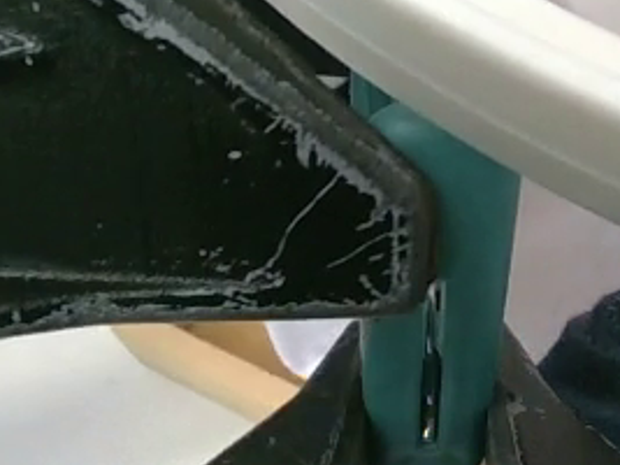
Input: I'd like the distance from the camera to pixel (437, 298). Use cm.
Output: Close to 9.2 centimetres.
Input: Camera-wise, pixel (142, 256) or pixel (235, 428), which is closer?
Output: Pixel (142, 256), by the look of it.
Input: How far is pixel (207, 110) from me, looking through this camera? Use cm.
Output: The camera is 7.6 centimetres from pixel (207, 110).
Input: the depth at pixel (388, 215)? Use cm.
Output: It's roughly 8.0 centimetres from the lens.
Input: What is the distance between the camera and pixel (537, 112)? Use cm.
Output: It's 6.3 centimetres away.
